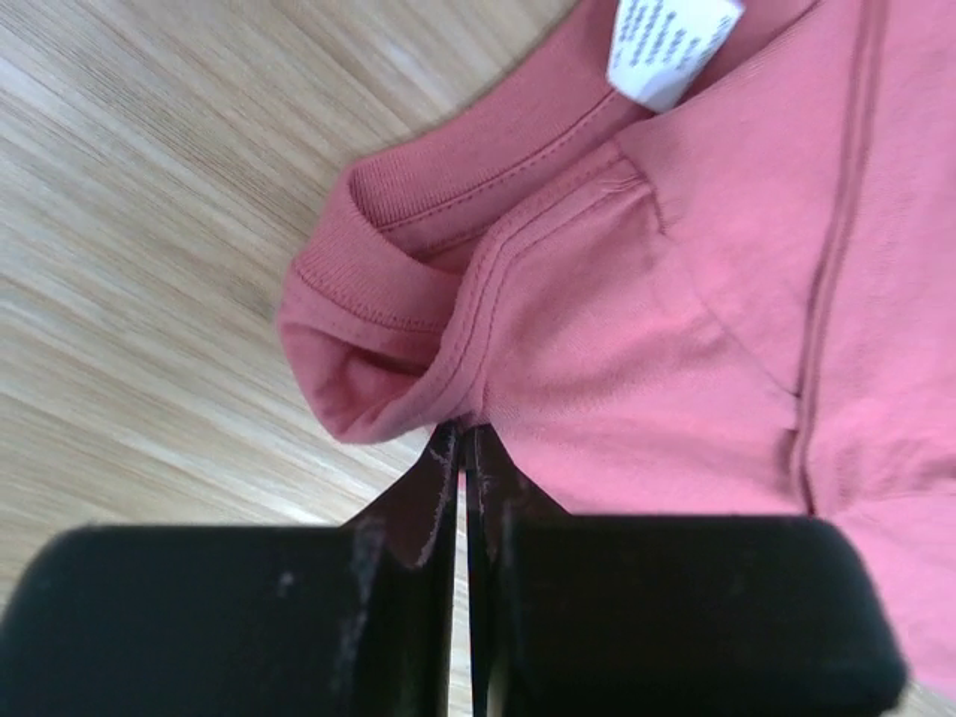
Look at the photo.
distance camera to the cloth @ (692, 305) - 16.4 centimetres.
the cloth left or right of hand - Right.
